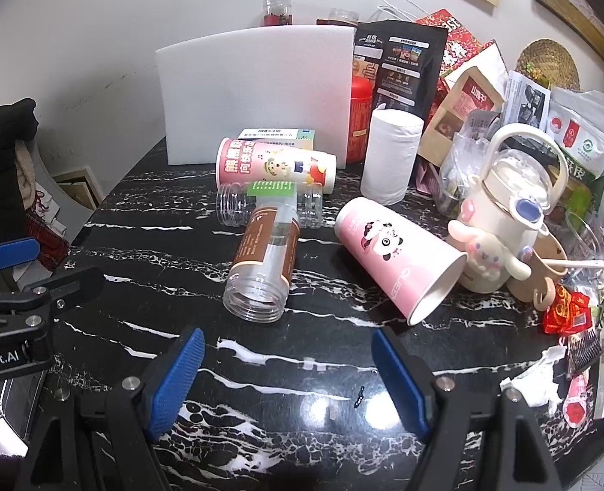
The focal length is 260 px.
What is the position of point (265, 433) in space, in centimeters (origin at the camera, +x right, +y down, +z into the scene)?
(-2.9, 16.1, 18.3)

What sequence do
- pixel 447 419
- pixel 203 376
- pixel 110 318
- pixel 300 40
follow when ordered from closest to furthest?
pixel 447 419 < pixel 203 376 < pixel 110 318 < pixel 300 40

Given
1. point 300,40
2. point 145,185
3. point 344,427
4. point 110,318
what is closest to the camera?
point 344,427

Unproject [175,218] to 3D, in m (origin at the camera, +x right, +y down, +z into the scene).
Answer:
(-0.192, -0.042, 0.369)

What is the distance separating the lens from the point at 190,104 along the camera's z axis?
40.4 cm

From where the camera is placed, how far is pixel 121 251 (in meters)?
0.32

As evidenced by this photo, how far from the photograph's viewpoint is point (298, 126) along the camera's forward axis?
0.41m

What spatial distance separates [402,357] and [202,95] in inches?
18.97

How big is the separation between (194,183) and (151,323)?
0.27 meters

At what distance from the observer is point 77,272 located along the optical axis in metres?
0.10

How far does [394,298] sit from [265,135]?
0.31 metres

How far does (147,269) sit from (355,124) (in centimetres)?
38.9

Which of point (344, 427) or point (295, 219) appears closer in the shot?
point (344, 427)

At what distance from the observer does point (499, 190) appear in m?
0.20

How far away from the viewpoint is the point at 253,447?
6.81 inches

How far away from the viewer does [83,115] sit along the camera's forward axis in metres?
0.59

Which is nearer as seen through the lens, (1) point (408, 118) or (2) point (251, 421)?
(2) point (251, 421)

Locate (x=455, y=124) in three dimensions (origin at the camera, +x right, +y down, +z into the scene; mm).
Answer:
(246, -193, 336)

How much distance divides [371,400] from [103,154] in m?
1.04

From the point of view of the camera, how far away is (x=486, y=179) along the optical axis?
0.22 meters

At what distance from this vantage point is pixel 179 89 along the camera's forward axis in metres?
0.39

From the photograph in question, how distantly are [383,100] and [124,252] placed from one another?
0.49 m
